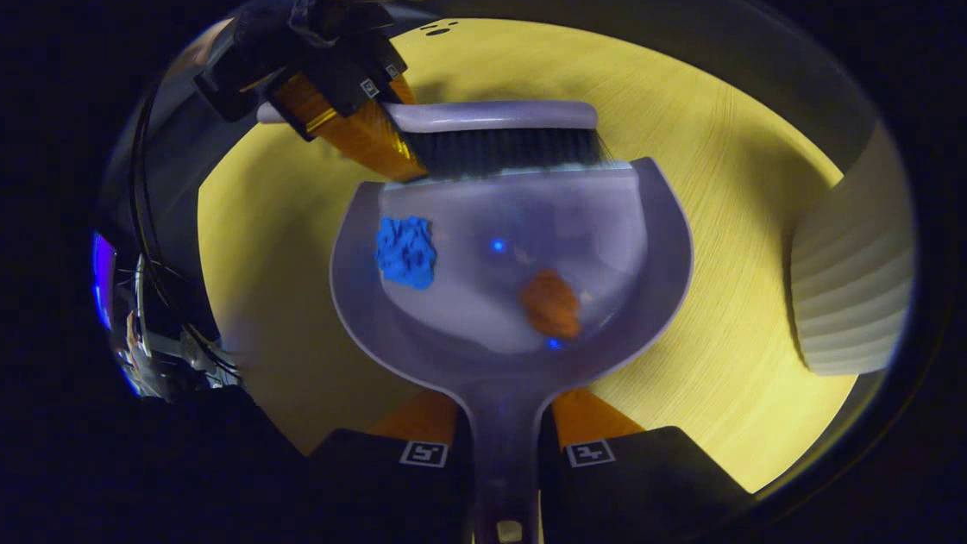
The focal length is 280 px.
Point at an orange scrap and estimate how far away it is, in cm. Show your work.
Position in the image: (551, 303)
Endpoints: (528, 322), (574, 293)
Span in pixels = √((574 − 528)² + (322 − 293)²) = 54 px
Actual span ≈ 3.3 cm
Depth = focal length × actual span ÷ span in pixels = 280 × 3.3 ÷ 54 = 17.1 cm
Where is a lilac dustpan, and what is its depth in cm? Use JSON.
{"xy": [511, 368], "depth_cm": 14.0}
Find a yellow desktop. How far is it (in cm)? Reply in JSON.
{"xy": [725, 196], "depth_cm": 17.6}
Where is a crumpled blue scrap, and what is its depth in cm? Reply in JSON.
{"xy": [405, 252], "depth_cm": 17.3}
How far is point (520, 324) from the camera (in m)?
0.158
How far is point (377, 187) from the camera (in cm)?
18.5
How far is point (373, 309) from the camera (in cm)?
15.1
